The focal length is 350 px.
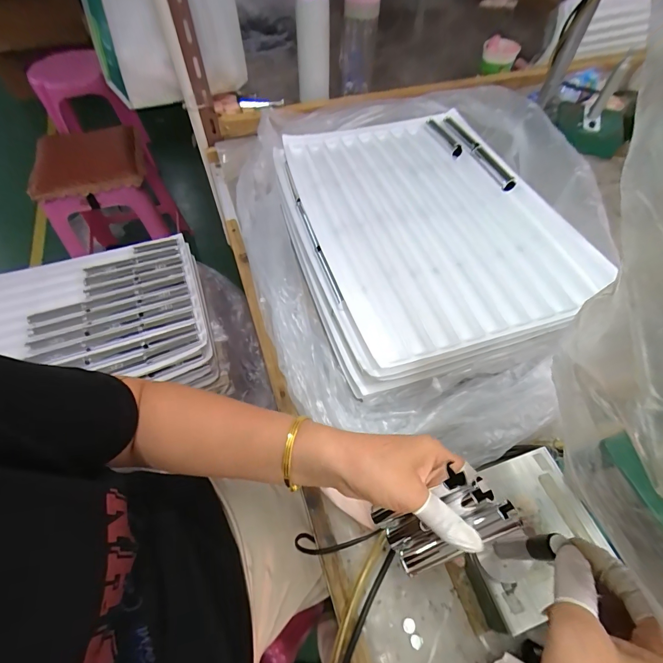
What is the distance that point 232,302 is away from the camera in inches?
32.27

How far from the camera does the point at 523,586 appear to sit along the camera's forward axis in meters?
0.305

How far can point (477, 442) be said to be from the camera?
37.8 cm

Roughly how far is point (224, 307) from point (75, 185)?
0.660 metres

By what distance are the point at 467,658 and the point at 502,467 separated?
0.556ft

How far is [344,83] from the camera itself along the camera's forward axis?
31.48 inches

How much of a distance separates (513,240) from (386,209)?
17.2 centimetres

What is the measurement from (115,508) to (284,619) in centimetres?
29.9

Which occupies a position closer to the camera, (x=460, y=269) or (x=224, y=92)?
(x=460, y=269)

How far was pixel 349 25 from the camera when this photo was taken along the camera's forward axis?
0.687m

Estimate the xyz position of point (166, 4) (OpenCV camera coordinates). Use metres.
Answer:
(-0.211, -0.418, 0.450)

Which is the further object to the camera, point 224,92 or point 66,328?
point 224,92

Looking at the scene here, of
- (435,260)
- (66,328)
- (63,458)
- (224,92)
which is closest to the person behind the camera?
(63,458)

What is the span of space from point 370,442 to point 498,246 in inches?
13.20

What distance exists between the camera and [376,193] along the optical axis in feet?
1.589

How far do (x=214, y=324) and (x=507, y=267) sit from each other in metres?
0.555

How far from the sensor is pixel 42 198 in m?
1.000

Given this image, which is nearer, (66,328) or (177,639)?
(177,639)

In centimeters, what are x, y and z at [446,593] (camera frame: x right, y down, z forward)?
(11.2, 25.5, 34.3)

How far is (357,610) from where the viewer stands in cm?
31.2

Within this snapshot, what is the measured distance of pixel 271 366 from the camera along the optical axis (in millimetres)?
448

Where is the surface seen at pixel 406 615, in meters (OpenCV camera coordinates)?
(0.071, 0.268, 0.333)

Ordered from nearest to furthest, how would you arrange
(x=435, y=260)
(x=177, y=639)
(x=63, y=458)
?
(x=63, y=458)
(x=177, y=639)
(x=435, y=260)
